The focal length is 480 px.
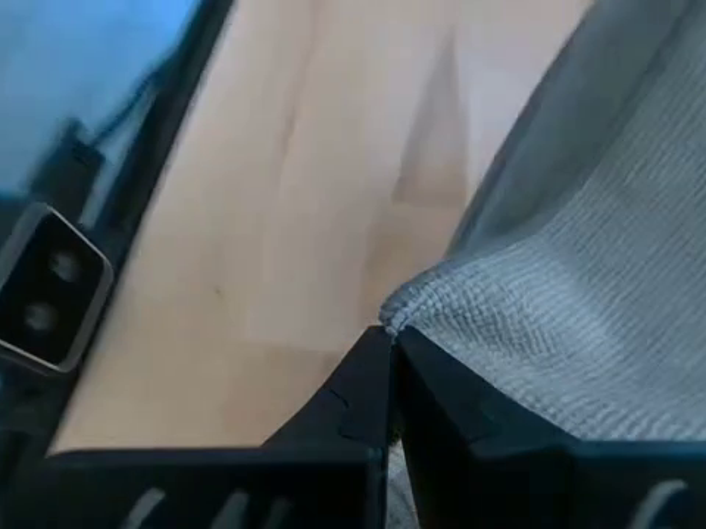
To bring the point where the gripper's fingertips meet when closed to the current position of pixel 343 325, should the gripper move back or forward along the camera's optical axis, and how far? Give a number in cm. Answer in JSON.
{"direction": "forward", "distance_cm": 6.7}

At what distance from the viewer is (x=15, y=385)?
0.160 m

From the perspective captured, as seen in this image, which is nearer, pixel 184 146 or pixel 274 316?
pixel 274 316

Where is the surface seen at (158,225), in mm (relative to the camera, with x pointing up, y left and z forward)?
(16, 81, 197)

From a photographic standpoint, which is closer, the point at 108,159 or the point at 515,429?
the point at 515,429

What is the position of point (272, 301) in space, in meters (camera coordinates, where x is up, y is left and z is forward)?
(-0.014, 0.030, 0.181)

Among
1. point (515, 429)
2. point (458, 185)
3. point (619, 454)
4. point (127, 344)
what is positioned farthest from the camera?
point (458, 185)

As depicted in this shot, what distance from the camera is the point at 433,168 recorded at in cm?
21.2

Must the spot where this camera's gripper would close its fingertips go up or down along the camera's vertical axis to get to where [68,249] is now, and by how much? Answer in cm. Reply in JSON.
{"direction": "up", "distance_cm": 2.4}

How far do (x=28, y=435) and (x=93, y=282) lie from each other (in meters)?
0.054

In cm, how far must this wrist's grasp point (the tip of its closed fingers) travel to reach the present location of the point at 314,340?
6.9

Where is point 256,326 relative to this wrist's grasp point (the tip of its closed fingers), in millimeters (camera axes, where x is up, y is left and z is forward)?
(-4, 45, 67)

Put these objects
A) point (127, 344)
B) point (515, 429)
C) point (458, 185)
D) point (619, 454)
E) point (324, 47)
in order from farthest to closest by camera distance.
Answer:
1. point (324, 47)
2. point (458, 185)
3. point (127, 344)
4. point (515, 429)
5. point (619, 454)

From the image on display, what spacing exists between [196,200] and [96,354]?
0.073 metres

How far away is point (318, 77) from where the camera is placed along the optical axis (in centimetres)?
24.0

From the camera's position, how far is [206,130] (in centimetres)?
22.2

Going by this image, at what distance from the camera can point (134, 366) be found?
16.8cm

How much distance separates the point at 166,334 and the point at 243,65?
0.146 meters

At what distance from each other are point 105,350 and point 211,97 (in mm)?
130

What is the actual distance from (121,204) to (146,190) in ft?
0.040

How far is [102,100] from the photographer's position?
0.228 m

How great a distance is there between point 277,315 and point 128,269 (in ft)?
0.207

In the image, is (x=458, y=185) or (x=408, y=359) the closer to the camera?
(x=408, y=359)

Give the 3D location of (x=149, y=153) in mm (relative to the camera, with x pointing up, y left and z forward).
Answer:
(50, 92, 213)

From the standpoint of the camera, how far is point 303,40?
25.3 centimetres

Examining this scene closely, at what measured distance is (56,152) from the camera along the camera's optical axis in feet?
0.530

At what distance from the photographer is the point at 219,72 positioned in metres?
0.241
